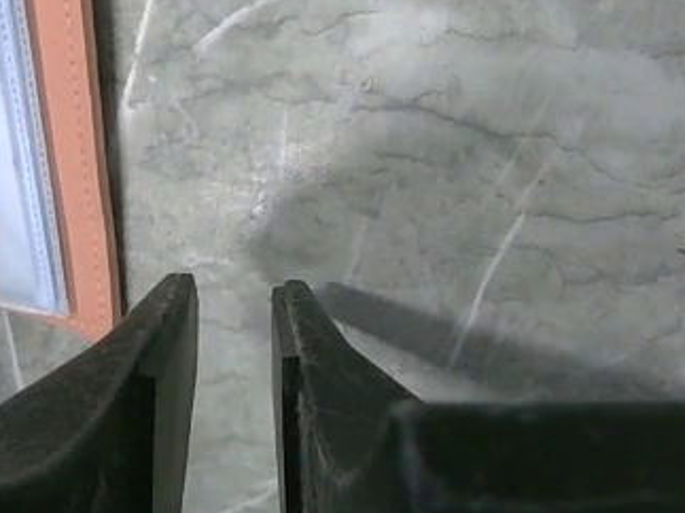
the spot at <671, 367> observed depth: 5.2 inches
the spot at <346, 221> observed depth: 5.8 inches
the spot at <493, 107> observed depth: 5.0 inches
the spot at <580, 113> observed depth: 4.9 inches
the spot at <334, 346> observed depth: 4.3 inches
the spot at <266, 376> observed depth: 6.6 inches
